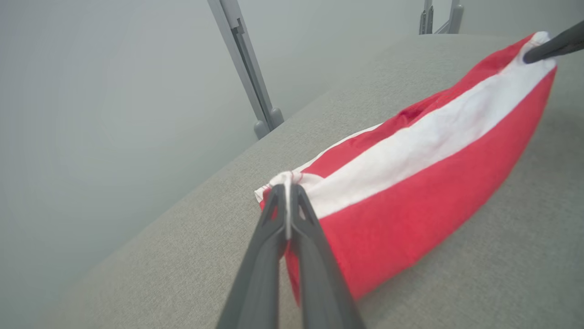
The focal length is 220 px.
If you measured straight from the surface at x=184, y=146 to the surface at x=540, y=153 with a ruler, what would you get? Answer in cm. Number only.
=> 62.3
What's the straight distance from the surface at x=316, y=109 over to the surface at x=206, y=36? Answer in cm. Number only.
=> 31.1
depth of the surface at x=509, y=267
Answer in cm. Number only.
=> 16.9
Is it the surface at x=319, y=101 or the surface at x=184, y=146 that's farther from the camera?
=> surface at x=184, y=146
Where along the depth axis is the surface at x=206, y=36, counting from the camera? Answer in cm. Number only.
=> 49.4
